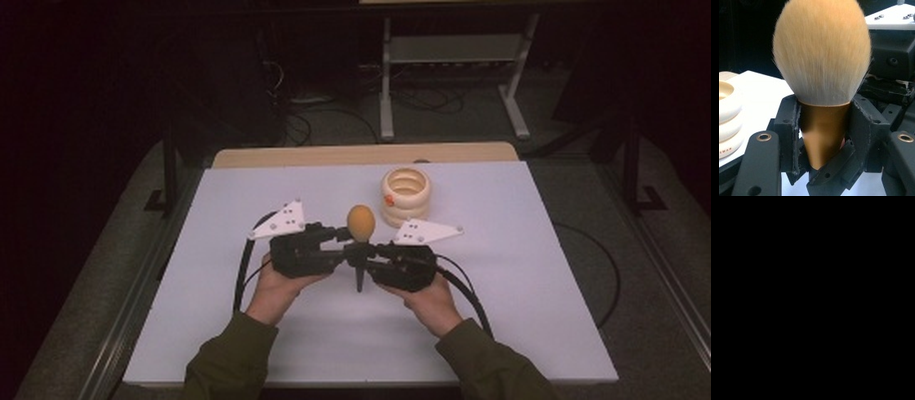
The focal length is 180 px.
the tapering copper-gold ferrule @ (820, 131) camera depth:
9.3 centimeters
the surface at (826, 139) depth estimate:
9.6 centimeters
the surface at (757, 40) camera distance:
124.1 centimeters
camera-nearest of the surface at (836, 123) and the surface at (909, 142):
the surface at (909, 142)
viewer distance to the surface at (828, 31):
6.9 centimeters
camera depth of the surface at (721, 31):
132.1 centimeters
